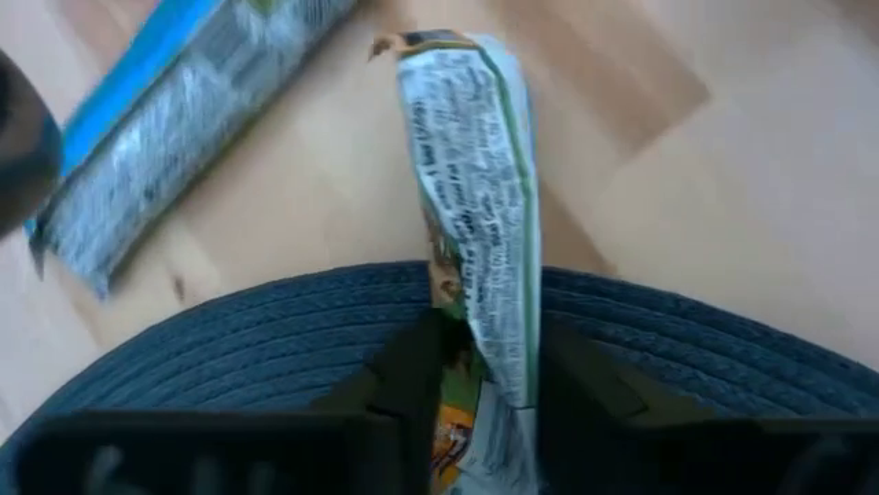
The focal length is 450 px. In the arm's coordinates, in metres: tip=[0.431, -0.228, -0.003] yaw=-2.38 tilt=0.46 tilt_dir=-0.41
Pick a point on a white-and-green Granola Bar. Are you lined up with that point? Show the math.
White-and-green Granola Bar: pixel (477, 234)
Going straight down, the gripper lands at: (484, 329)
Gap right in the image ~ 0.002 m
Gap up in the image ~ 0.021 m
Image right, in the arm's axes = (cos(yaw), sin(yaw)) = (cos(-2.38), sin(-2.38)) = (-0.724, -0.690)
Image up, in the arm's axes = (-sin(yaw), cos(yaw)) = (0.690, -0.724)
Move = gap right * image right + gap up * image up = 0.002 * (-0.724, -0.690) + 0.021 * (0.690, -0.724) = (0.013, -0.017) m
New position = tip + move = (0.431, -0.228) + (0.013, -0.017) = (0.444, -0.245) m
Length of the move = sqrt(0.013**2 + (-0.017)**2) = 0.021 m
Lined up (within 0.02 m)? 0.021 >= 0.02, so no
